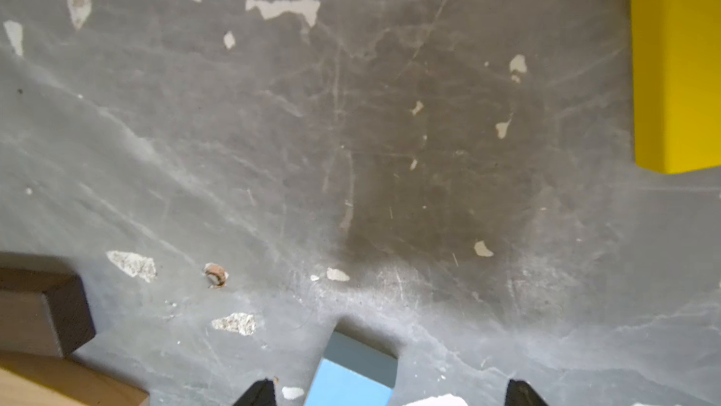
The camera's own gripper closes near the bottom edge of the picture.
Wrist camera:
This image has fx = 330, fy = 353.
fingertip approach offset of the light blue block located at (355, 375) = 2 cm
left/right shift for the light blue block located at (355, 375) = left by 1 cm
